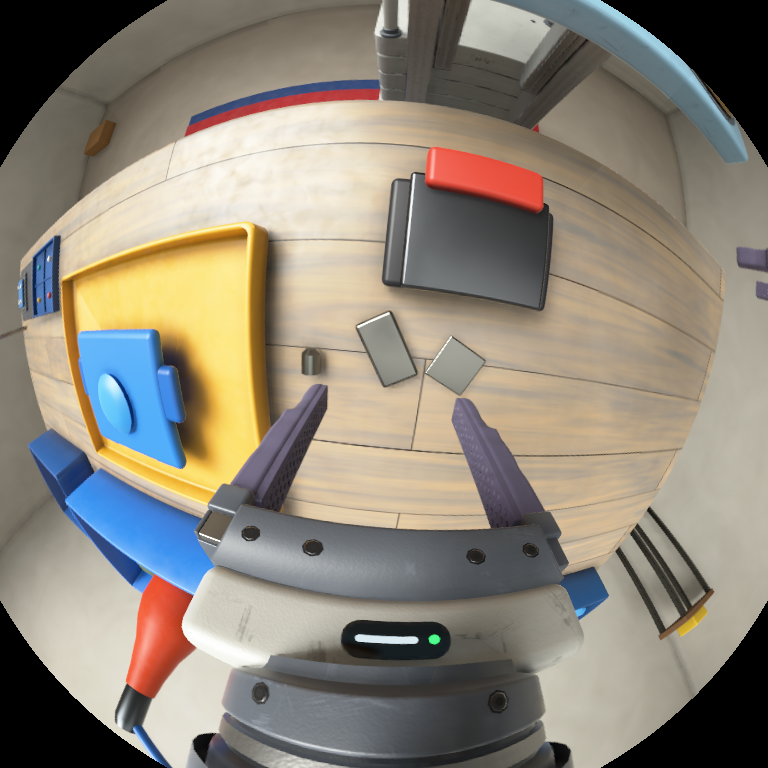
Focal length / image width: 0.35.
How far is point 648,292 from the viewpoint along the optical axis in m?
0.272

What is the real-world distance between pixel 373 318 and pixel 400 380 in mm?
85

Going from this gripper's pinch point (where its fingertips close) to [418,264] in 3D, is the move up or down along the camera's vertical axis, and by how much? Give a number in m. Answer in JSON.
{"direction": "up", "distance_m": 0.131}

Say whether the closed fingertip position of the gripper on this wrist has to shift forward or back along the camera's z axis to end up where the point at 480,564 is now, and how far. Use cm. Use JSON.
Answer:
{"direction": "back", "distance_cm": 12.0}

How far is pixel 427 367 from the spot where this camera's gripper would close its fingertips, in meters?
0.182

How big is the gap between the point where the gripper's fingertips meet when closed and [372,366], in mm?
178

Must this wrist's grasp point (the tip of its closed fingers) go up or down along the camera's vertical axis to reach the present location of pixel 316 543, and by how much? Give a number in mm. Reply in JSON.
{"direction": "down", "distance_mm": 23}

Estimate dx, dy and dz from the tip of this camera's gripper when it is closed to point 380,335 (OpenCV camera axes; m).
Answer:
(-0.009, -0.071, 0.149)

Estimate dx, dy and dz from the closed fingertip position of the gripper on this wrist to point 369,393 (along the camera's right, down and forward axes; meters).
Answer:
(-0.024, 0.000, 0.187)

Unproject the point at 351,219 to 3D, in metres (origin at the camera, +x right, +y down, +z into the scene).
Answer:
(-0.039, -0.198, 0.276)

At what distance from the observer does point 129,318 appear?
0.317 m

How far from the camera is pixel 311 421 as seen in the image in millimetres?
130

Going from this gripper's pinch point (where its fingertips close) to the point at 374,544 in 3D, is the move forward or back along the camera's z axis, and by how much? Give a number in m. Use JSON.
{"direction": "back", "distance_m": 0.115}

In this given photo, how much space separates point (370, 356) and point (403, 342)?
44 millimetres

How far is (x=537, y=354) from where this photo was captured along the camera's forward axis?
1.065ft

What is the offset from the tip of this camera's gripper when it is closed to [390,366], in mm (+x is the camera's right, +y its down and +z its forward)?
(4, -34, 162)

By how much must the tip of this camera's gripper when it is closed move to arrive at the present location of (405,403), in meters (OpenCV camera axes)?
(0.024, 0.014, 0.190)

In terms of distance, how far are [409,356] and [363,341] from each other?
0.195 feet

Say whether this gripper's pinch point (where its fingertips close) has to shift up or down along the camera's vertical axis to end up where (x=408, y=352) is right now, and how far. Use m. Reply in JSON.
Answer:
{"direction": "up", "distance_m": 0.051}

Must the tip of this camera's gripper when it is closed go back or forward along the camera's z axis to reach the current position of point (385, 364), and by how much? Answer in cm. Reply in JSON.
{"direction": "forward", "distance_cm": 16.1}
